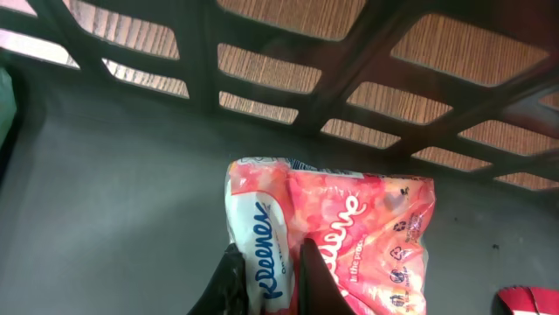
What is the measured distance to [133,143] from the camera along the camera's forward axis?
0.11m

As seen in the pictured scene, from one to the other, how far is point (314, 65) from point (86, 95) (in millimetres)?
91

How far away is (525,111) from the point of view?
0.07m

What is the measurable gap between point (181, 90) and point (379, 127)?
0.212ft

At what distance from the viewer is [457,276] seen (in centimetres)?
12.0

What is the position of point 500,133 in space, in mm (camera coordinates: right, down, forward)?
(61, -7, 77)

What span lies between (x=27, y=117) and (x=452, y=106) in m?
0.14

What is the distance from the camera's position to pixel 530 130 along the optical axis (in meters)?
0.07

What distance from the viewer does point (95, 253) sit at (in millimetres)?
100

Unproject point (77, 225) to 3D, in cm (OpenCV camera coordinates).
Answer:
(-7.3, 2.4, 10.1)

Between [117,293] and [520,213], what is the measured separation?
166mm

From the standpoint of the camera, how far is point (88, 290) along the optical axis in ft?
0.32

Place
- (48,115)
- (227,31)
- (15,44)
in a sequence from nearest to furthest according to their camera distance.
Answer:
(227,31), (15,44), (48,115)

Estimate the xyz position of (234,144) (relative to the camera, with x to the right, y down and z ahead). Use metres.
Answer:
(-0.018, -0.005, 0.112)

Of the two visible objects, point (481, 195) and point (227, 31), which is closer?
point (227, 31)

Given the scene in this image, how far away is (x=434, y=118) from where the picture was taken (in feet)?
0.26

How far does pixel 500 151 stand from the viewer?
0.09 metres

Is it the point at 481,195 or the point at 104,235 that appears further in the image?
the point at 481,195

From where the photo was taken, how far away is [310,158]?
113mm

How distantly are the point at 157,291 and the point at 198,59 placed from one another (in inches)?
3.24

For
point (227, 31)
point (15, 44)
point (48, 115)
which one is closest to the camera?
point (227, 31)

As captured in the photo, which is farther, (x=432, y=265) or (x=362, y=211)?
(x=432, y=265)

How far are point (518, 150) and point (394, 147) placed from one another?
0.114 feet
